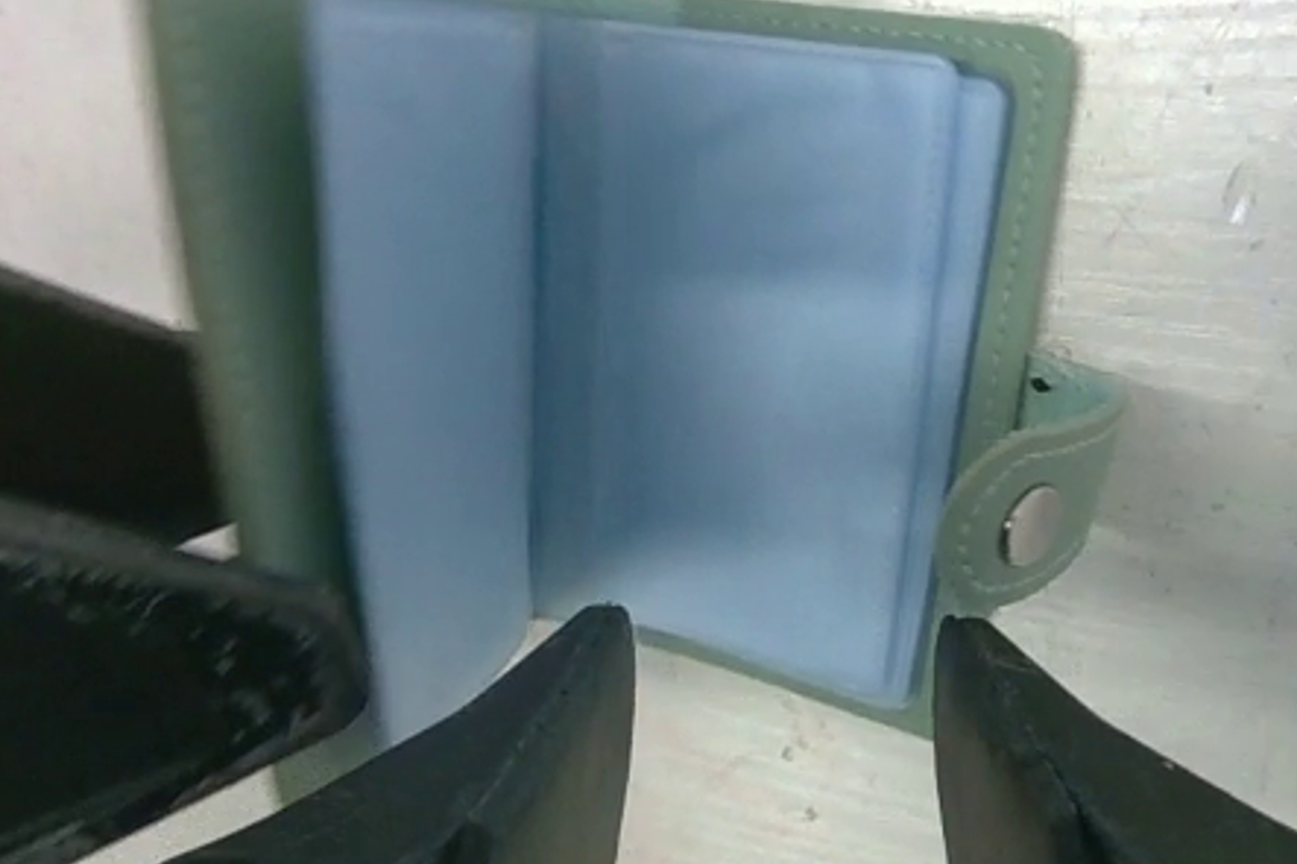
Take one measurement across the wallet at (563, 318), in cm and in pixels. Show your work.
True size ≈ 10.4 cm
Edge pixels: (200, 325), (1038, 310)
Apparent size = √((1038 - 200)² + (325 - 310)²) = 838 px
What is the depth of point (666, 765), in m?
0.23
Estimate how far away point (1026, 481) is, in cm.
17.3
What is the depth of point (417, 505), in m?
0.17
